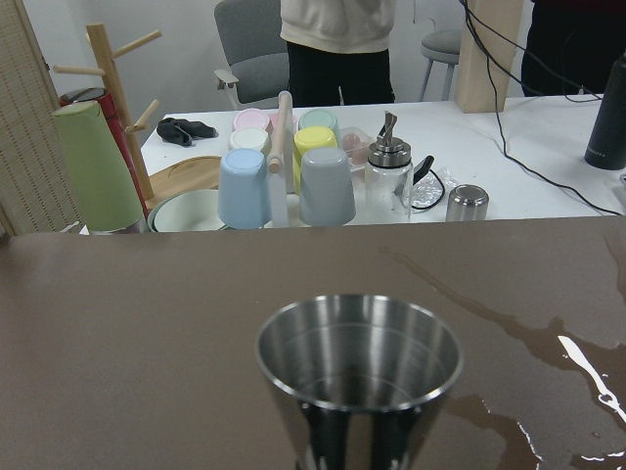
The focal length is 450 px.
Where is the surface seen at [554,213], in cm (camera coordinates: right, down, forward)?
(37.6, -3.7, 71.2)

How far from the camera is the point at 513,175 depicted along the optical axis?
817mm

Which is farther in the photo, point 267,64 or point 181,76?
point 181,76

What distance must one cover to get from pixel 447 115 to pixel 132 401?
94.0cm

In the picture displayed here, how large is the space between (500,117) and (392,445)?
3.327ft

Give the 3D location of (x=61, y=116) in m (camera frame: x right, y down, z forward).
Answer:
(-0.275, -0.133, 0.495)

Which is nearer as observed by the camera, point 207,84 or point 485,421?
point 485,421

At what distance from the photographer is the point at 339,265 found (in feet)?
1.527

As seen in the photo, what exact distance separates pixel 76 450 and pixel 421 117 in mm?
946

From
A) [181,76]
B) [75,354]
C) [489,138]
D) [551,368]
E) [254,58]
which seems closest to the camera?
[551,368]

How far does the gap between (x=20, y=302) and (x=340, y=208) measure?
0.355 metres

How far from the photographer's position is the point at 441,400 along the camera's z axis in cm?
17.6

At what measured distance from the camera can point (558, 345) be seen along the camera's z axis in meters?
0.372

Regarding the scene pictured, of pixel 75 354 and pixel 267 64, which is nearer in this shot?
pixel 75 354

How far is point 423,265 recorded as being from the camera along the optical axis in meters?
0.460

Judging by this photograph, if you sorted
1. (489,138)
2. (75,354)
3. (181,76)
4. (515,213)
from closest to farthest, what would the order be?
(75,354), (515,213), (489,138), (181,76)

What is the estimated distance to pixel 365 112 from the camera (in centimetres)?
109.8

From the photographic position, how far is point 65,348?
1.287 feet

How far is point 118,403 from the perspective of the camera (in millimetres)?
345

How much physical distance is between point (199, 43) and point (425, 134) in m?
1.594

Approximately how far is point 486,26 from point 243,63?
124.6 centimetres

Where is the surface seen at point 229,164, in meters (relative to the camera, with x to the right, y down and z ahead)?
(-0.100, -0.086, 0.538)

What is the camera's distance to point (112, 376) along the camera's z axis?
0.366m
